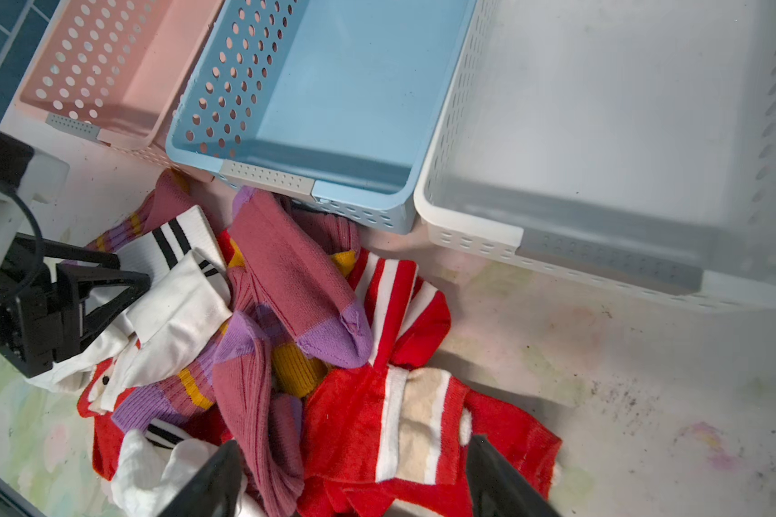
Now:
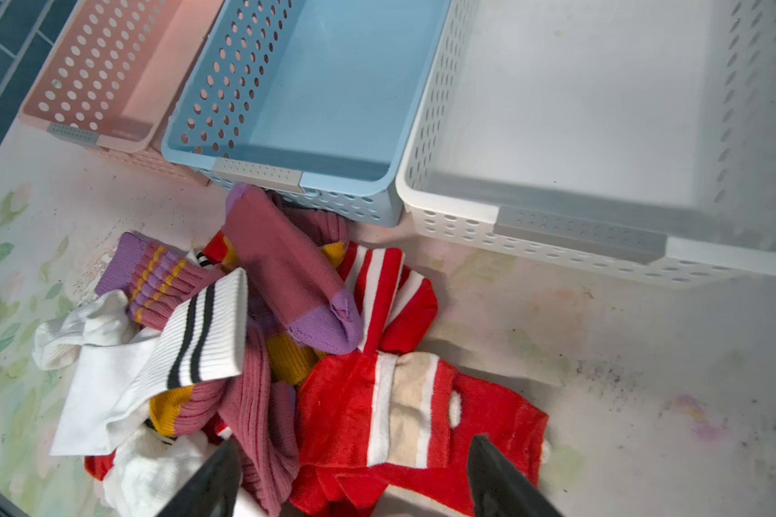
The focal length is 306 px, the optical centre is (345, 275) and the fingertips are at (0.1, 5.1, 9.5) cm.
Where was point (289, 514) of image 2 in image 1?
out of view
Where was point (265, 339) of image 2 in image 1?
[272, 348]
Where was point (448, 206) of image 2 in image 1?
[469, 226]
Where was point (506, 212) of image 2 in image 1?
[531, 235]
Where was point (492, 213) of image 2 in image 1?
[516, 235]
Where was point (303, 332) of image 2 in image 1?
[312, 345]
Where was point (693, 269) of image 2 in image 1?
[724, 299]
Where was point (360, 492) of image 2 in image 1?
[367, 505]
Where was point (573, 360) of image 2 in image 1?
[588, 381]
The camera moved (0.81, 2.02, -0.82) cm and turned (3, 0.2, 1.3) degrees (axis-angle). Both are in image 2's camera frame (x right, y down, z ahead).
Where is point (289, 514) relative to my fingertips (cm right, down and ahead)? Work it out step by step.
In image 1: out of view, so can't triangulate
Depth by eye ≈ 23.9 cm
Right of the camera ≈ -4.4 cm
Down from the camera ≈ 17.4 cm
From the fingertips = (right, down, depth) - fingertips = (-4.4, 17.4, 23.9) - (0.1, 5.1, 9.5) = (-4.5, 12.3, 14.4) cm
Between the fingers? no
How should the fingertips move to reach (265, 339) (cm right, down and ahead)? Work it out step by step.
In image 1: (272, 348)
Lens distortion: small
Without the rotation = (272, 348) rotated by (-3, -0.2, -1.3) degrees = (272, 367)
Shift in y = 367 - 339 = 28 px
Pixels from centre = 367 - 275 = 92 px
Depth = (focal length × move down - pixels from centre × move ahead) / shift = (306 × 2.02 - 92 × (-0.82)) / 28 = (618.12 - (-75.44)) / 28 = 693.56 / 28 = 24.8 cm
Right of the camera ≈ -6.4 cm
Down from the camera ≈ 4.8 cm
From the fingertips = (right, down, depth) - fingertips = (-6.4, 4.8, 24.8) - (0.1, 5.1, 9.5) = (-6.5, -0.3, 15.3) cm
Between the fingers? no
